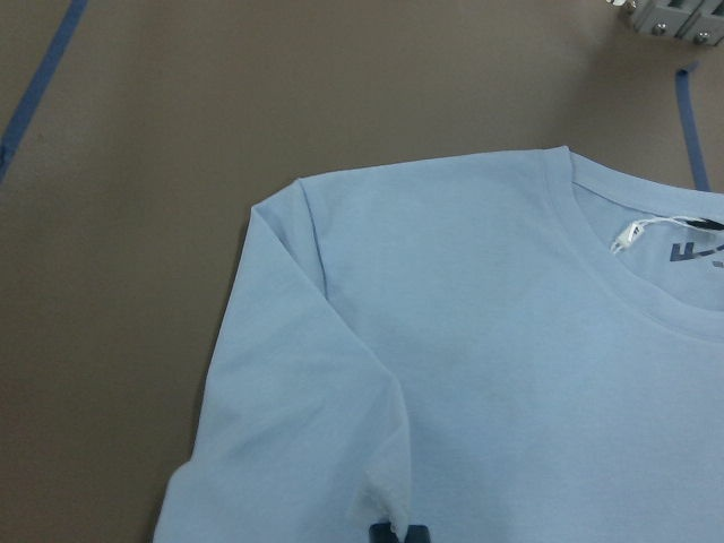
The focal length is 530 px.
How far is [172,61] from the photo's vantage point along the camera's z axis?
1.024ft

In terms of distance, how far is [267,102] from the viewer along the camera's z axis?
0.31 meters

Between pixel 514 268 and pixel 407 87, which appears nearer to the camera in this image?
pixel 514 268

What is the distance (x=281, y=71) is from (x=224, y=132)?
57mm

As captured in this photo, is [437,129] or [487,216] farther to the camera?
[437,129]

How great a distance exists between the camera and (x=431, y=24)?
355mm

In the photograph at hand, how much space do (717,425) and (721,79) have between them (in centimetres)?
25.2

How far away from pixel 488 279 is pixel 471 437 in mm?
82

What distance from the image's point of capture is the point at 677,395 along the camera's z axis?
0.26 metres

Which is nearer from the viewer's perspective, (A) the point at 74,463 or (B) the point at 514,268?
(A) the point at 74,463

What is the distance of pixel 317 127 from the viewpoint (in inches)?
12.04

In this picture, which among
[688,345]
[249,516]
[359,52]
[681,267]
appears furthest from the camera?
[359,52]

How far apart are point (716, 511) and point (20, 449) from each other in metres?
0.31

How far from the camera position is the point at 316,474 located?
21.4 cm

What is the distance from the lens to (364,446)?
0.22 m

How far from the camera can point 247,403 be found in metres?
0.23

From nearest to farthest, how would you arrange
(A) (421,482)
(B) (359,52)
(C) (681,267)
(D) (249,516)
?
(D) (249,516) → (A) (421,482) → (C) (681,267) → (B) (359,52)

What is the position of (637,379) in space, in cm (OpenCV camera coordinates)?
(13.9, 5.3, 26.5)

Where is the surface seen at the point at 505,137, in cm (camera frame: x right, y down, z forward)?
(8.7, -8.4, 32.1)

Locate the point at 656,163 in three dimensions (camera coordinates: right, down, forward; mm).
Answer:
(184, -70, 329)

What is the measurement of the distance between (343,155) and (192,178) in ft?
0.27

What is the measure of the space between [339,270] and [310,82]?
127mm

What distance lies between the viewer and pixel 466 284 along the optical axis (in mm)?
275
